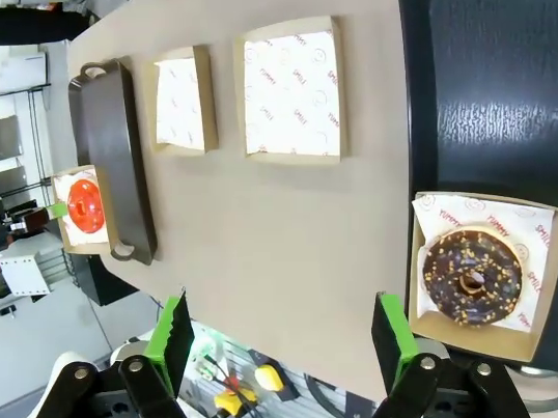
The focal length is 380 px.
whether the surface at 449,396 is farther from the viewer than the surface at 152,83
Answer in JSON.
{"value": false}
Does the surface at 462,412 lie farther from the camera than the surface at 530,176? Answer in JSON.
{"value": false}
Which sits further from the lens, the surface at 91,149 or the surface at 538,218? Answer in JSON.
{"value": "surface at 91,149"}
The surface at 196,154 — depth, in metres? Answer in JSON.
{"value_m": 0.511}
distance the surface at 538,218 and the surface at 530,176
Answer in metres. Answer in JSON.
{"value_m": 0.038}
